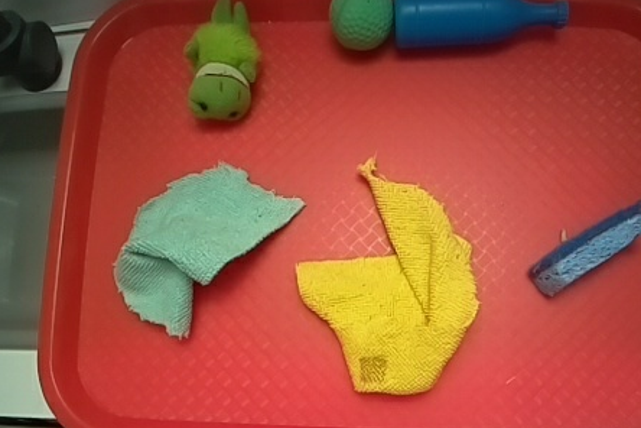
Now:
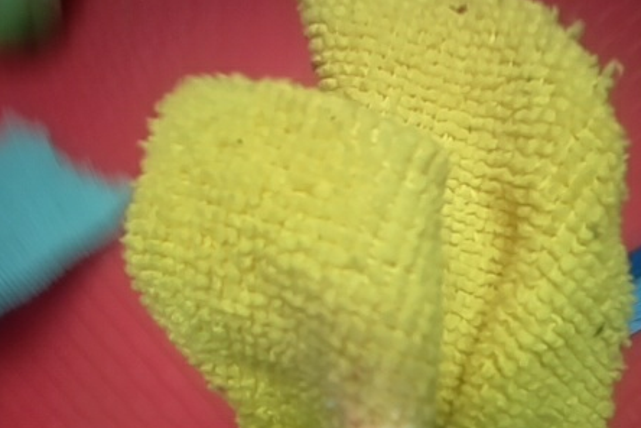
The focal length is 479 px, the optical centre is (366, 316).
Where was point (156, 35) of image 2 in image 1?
[316, 111]
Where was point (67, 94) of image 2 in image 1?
[263, 144]
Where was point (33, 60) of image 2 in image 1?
[239, 123]
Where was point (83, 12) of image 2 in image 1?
[269, 96]
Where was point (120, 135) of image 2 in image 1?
[298, 168]
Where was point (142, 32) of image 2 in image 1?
[307, 110]
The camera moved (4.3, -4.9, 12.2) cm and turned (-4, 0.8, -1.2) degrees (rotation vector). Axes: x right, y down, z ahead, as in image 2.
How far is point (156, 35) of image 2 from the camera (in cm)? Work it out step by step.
Match in image 1: (316, 111)
Lens distortion: too large to triangulate
Estimated depth ≈ 16.4 cm
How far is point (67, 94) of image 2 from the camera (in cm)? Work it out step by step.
Match in image 1: (263, 144)
Lens distortion: too large to triangulate
Estimated depth ≈ 16.5 cm
